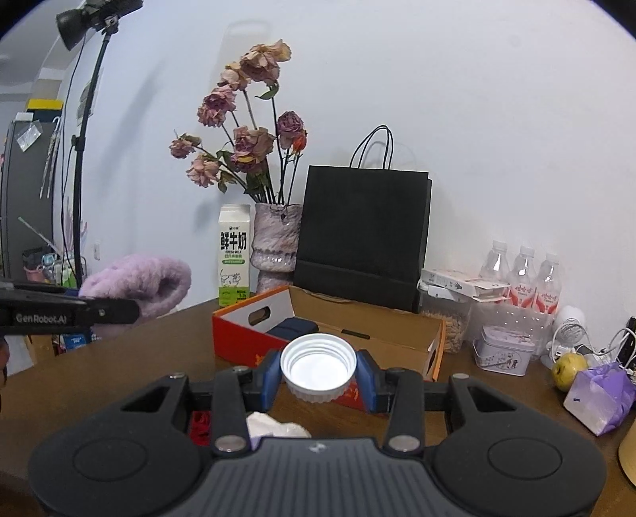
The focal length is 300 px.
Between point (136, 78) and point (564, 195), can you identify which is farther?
point (136, 78)

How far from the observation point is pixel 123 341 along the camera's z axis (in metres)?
0.443

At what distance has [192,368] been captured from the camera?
40.2 cm

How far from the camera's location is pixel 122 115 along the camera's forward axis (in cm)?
100.9

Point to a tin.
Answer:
[503, 350]

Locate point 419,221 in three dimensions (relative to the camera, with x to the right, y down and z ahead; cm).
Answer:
(17.5, -11.4, 48.5)

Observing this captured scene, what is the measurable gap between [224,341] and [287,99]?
2.057 ft

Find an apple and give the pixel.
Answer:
(569, 366)

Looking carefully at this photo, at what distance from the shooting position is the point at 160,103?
0.877 metres

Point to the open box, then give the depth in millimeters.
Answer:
(370, 324), 561 millimeters

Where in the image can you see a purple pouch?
(600, 392)

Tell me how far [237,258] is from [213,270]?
288 millimetres

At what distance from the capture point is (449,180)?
551 mm

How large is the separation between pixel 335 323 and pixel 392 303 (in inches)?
4.90

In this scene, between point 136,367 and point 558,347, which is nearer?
point 136,367

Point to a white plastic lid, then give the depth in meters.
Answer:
(318, 366), 0.135 meters

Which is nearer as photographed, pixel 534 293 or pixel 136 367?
pixel 136 367

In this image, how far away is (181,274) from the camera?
0.738 feet

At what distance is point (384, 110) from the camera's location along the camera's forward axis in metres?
0.572

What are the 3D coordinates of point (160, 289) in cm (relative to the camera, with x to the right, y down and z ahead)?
(-12.9, 0.2, 21.6)

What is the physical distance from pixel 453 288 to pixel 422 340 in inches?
4.47

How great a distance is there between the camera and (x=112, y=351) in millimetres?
402
